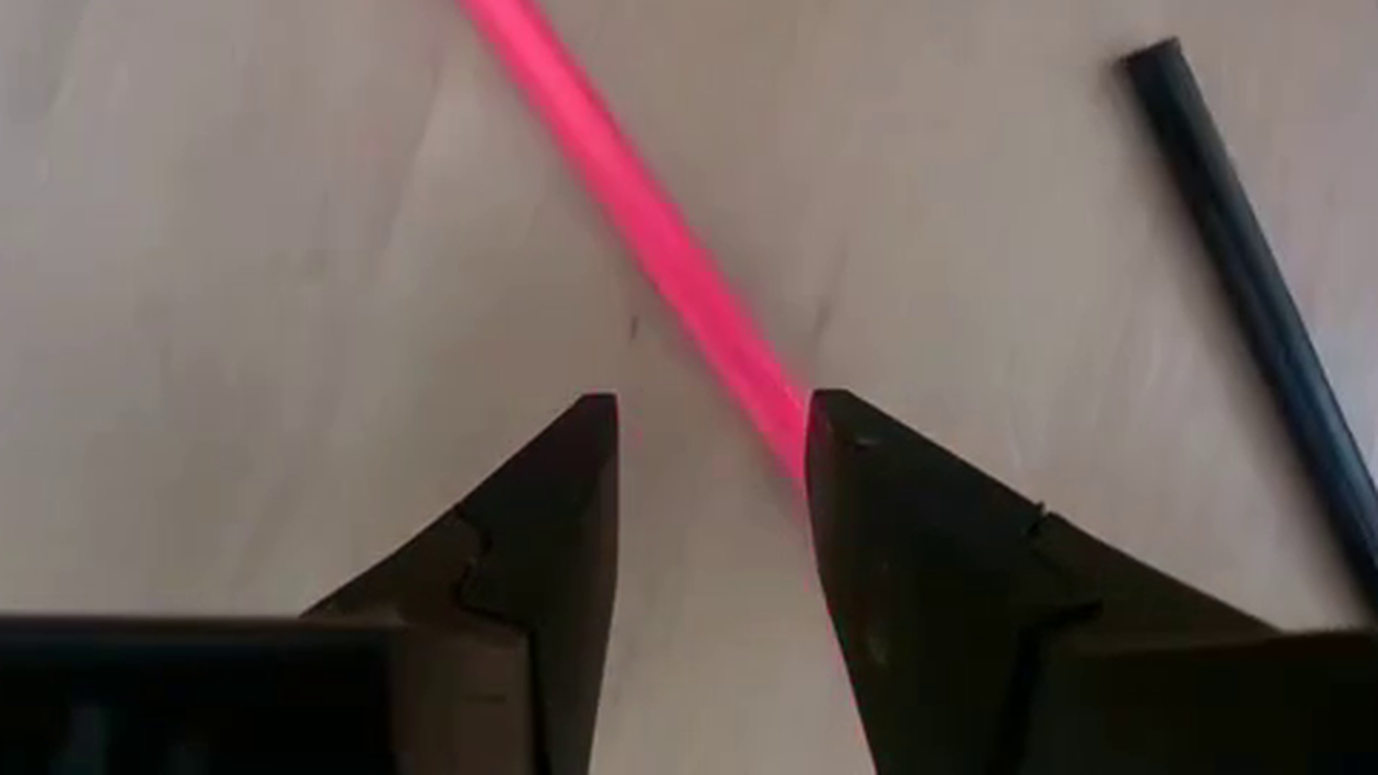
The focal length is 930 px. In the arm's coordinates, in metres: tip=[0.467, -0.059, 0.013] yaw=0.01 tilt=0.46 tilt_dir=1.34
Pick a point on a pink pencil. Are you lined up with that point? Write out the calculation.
Pink pencil: at (598, 147)
Spot straight below the gripper: (676, 425)
Offset right in the image: about -0.010 m
Offset up in the image: about 0.035 m
Image right, in the arm's axes = (cos(yaw), sin(yaw)) = (cos(0.01), sin(0.01)) = (1.000, 0.010)
Image up, in the arm's axes = (-sin(yaw), cos(yaw)) = (-0.010, 1.000)
Move = offset right * image right + offset up * image up = -0.010 * (1.000, 0.010) + 0.035 * (-0.010, 1.000) = (-0.010, 0.035) m
New position = tip + move = (0.467, -0.059) + (-0.010, 0.035) = (0.457, -0.024) m
Length of the move = sqrt((-0.010)^2 + 0.035^2) = 0.036 m
Lined up (within 0.02 m)? 0.036 >= 0.02, so no
